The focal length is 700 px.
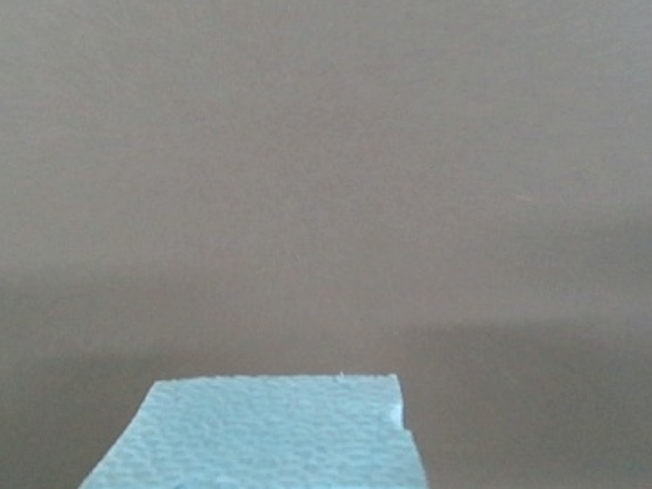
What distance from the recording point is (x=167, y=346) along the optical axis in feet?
1.006

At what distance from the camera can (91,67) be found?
0.284 metres

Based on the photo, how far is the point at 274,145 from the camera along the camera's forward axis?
0.955ft

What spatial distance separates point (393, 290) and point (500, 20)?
0.389 feet

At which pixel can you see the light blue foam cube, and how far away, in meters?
(256, 477), 0.134 meters

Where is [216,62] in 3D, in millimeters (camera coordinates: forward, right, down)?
(284, -45, -74)

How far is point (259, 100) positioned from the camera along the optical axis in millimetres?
287

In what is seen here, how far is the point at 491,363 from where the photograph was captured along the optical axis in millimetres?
310

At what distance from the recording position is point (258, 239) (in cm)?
29.8

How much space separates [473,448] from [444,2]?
193 mm

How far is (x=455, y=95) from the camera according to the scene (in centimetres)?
28.8

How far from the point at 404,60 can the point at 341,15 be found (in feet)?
0.102

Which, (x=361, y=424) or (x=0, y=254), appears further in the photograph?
(x=0, y=254)

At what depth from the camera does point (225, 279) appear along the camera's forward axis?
0.301 m

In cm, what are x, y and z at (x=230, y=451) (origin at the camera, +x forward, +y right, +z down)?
(14.5, -2.0, 4.3)

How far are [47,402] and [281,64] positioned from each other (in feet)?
0.598

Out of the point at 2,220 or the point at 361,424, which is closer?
the point at 361,424

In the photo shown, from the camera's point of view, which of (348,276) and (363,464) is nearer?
(363,464)
